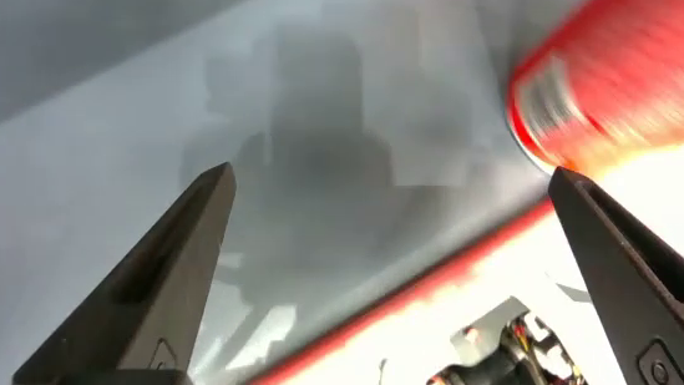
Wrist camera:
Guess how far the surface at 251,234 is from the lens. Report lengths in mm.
approx. 174 millimetres
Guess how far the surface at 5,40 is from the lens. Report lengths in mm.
approx. 187 millimetres
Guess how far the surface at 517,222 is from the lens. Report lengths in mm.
approx. 176 millimetres
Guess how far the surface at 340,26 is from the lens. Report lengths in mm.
approx. 187 millimetres
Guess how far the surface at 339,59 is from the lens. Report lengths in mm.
approx. 185 millimetres
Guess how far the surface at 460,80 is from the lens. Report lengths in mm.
approx. 183 millimetres
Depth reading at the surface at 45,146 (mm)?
approx. 180 millimetres
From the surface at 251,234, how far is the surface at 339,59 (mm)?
approx. 87 millimetres
